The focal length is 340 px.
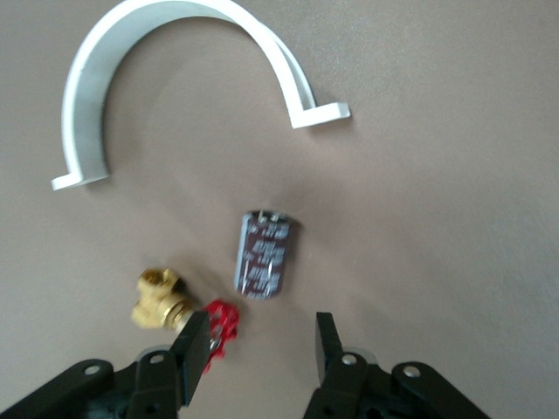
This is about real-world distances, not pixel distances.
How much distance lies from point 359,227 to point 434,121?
7.0cm

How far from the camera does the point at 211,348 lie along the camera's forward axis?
0.21 m

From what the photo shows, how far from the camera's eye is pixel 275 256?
192 millimetres

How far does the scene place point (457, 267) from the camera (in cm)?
18.7

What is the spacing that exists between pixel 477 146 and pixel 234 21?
0.463ft

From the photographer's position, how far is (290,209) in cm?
20.9

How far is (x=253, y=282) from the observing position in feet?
0.64

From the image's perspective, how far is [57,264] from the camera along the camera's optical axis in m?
0.28

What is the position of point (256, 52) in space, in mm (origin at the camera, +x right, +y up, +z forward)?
(-15, 93, 194)

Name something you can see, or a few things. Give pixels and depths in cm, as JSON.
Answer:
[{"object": "red handle", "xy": [227, 319], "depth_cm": 21.4}, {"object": "white pipe clamp", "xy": [107, 51], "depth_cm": 20.7}, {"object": "dark brown electrolytic capacitor", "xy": [263, 253], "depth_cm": 19.1}]

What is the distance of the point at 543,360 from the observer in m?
0.18

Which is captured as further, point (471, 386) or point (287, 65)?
point (471, 386)

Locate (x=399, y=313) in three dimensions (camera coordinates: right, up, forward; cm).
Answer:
(7.1, -6.1, 20.3)

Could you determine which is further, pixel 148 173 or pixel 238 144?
pixel 148 173

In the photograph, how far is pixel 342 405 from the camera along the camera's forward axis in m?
0.09

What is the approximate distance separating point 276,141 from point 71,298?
224 millimetres

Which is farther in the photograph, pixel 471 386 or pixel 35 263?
pixel 35 263

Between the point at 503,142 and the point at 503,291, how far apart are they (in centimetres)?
8.0
